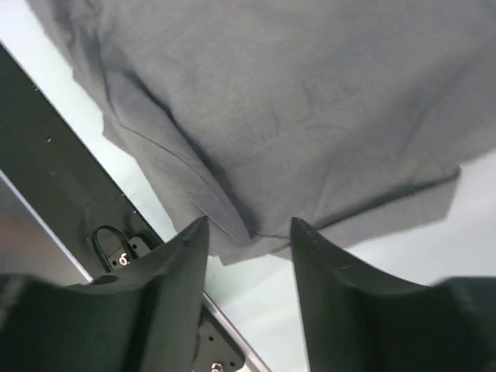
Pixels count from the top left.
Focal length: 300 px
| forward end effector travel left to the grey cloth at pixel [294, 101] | 14.2 centimeters |
